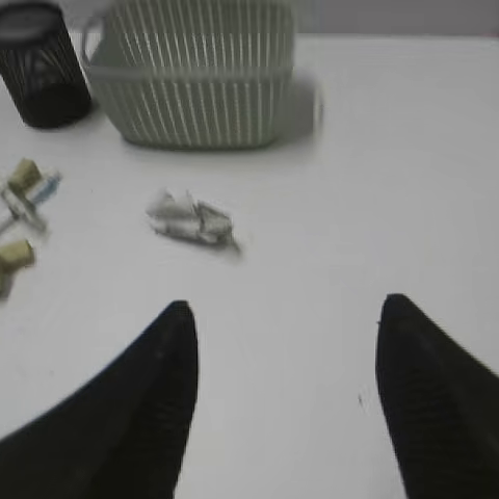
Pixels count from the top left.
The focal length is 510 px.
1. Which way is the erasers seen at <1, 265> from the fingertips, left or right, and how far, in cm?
left: 23.5 centimeters
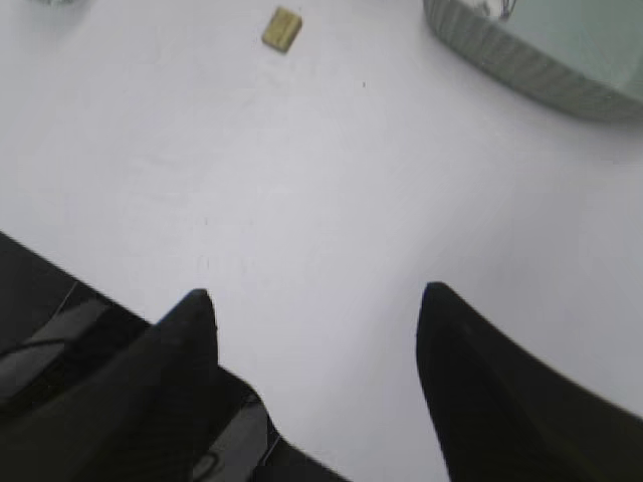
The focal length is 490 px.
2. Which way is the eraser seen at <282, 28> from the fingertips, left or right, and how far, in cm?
left: 2.2 centimeters
